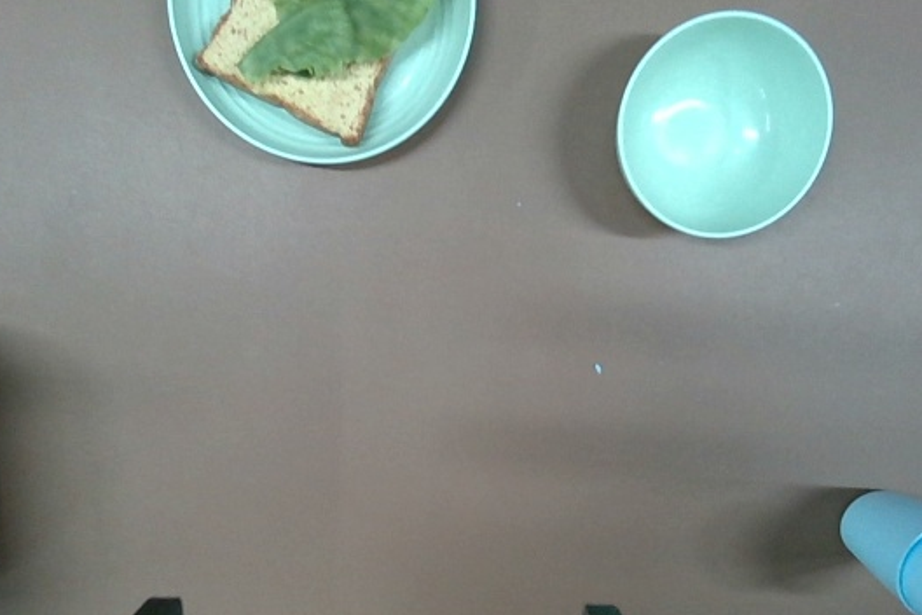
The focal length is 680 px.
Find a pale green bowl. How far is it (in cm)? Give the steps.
Position in the image: (725, 114)
Edge pixels: (650, 49), (800, 198)
Span in the image = √((800 − 650)² + (198 − 49)²) = 211 px
Physical span ≈ 13.4 cm
Depth = focal length × physical span ÷ span in the image = 680 × 13.4 ÷ 211 = 43.2 cm
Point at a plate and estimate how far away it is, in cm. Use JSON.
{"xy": [426, 67], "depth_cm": 45.5}
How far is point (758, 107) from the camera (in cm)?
44.9
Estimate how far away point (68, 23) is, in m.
0.458
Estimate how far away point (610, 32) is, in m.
0.459
